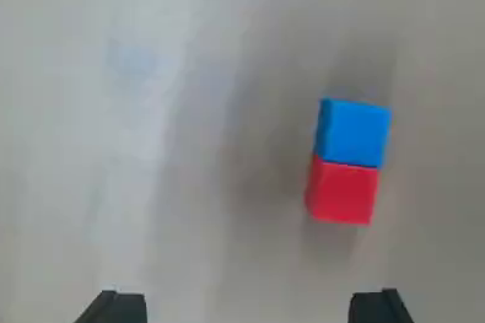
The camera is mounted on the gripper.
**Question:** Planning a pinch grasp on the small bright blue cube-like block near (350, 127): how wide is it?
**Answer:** 4.1 centimeters

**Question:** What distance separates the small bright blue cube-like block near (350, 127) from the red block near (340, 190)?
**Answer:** 3.7 centimeters

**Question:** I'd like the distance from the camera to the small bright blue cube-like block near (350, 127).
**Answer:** 26.9 centimeters

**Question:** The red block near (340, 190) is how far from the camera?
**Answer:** 27.2 centimeters

